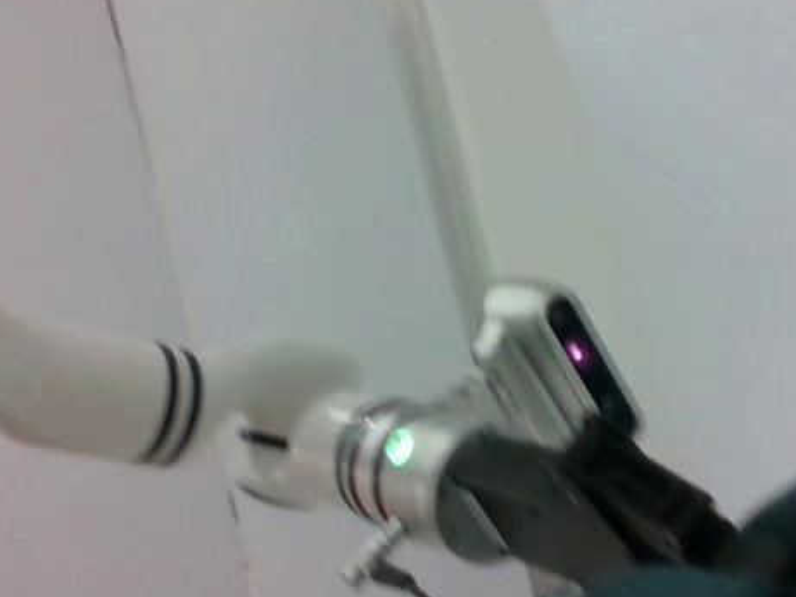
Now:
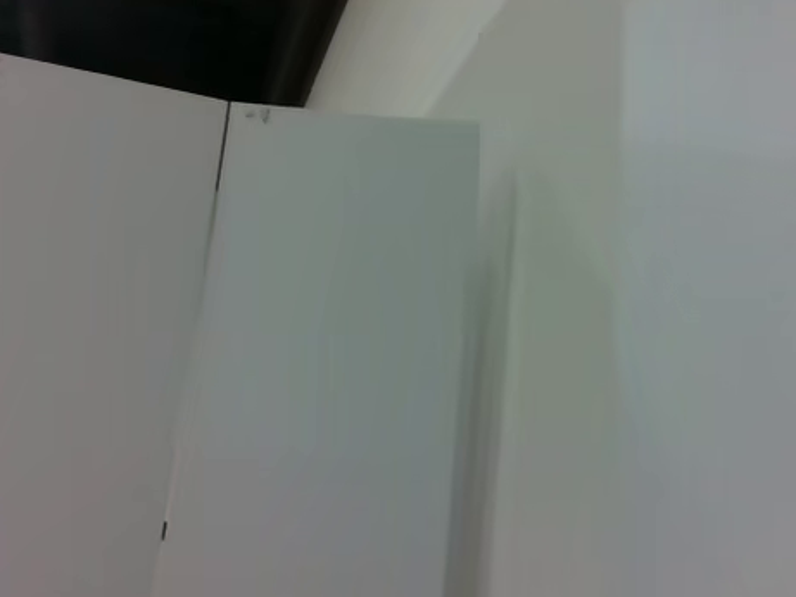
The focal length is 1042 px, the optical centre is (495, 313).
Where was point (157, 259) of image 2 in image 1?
[93, 100]
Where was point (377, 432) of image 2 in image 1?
[359, 198]
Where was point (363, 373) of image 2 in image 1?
[327, 148]
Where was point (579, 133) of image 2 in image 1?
out of view
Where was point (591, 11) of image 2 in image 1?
out of view
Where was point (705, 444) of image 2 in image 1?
[668, 81]
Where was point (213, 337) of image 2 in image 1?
[175, 158]
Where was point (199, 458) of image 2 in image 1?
[206, 271]
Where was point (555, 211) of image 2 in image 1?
out of view
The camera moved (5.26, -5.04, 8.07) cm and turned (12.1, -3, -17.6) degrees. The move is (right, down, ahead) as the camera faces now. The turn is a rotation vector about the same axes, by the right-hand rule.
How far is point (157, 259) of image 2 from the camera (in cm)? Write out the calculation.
Match in image 1: (93, 100)
Lens distortion: small
Corrected for the turn = (93, 100) rotated by (-12.1, 3, 17.6) degrees = (211, 224)
Parallax in x = 211 - 157 = 54 px
Pixels from centre = 211 - 495 = -284 px
Depth = (focal length * move right - pixels from centre * move ahead) / parallax = (1042 * 5.26 - (-284) * 8.07) / 54 = (5480.92 - (-2291.88)) / 54 = 7772.8 / 54 = 143.9 cm
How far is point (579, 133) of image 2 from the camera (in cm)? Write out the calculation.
Match in image 1: out of view, so can't triangulate
Depth: about 114.0 cm
